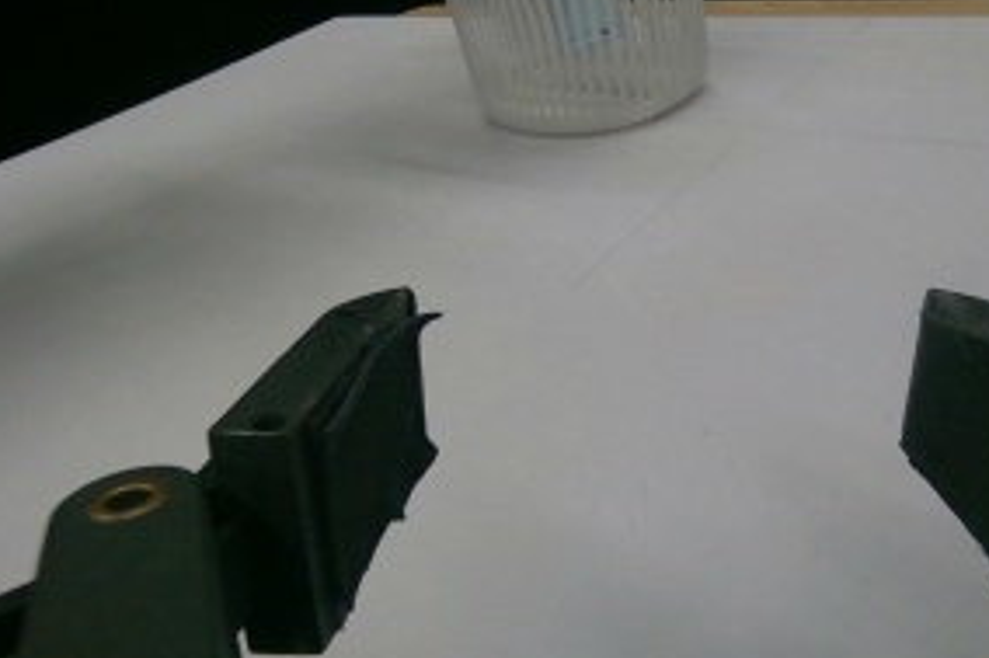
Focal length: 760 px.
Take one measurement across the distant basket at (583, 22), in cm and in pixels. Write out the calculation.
True span: about 11.8 cm
Edges: (454, 19), (701, 19)
Span in the image = 701 - 454 = 247 px
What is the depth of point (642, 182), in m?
0.315
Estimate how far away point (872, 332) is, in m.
0.214
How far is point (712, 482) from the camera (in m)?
0.183
